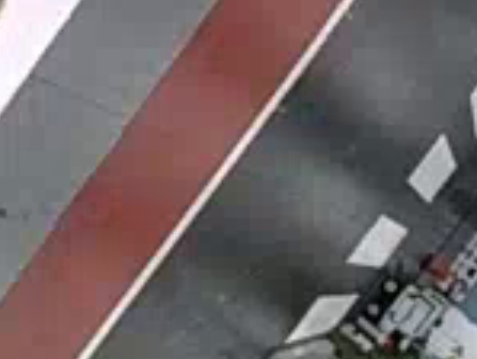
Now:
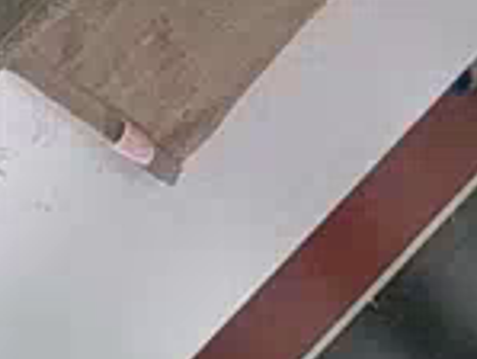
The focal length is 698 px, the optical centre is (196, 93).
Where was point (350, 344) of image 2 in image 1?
[263, 150]
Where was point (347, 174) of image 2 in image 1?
out of view
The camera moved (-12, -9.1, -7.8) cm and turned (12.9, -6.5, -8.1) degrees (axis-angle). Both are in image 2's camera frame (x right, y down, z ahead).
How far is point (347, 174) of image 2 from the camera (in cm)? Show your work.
In image 1: out of view, so can't triangulate
Estimated depth ≈ 60.2 cm
